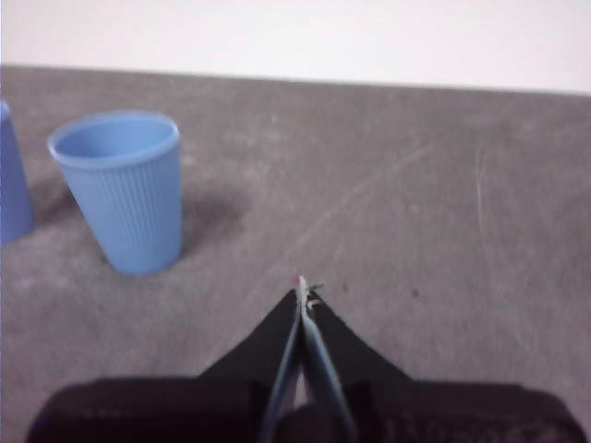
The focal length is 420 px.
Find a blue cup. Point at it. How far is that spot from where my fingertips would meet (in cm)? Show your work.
Where the fingertips would meet: pixel (302, 300), depth ≈ 13.4 cm
Blue cup: pixel (126, 219), depth ≈ 28.8 cm
Forward = object depth − fingertip depth = 28.8 − 13.4 = 15.4 cm
Right of the fingertips ≈ -12.2 cm
Down from the fingertips ≈ -2.7 cm
Distance = √(forward² + right² + down²) = √(15.4² + (-12.2)² + (-2.7)²) = 19.8 cm
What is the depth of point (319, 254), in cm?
34.8
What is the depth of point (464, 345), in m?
0.27
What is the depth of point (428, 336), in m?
0.28
